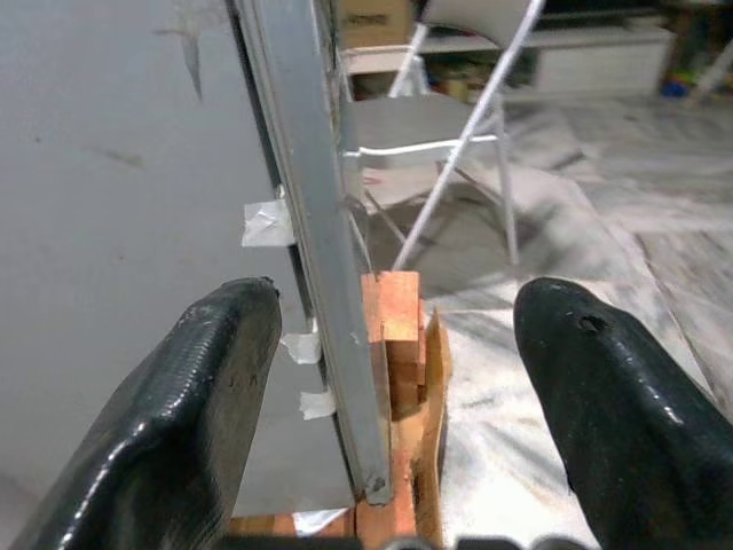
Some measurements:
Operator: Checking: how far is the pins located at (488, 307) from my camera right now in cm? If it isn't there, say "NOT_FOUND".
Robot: NOT_FOUND
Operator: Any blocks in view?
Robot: Yep.
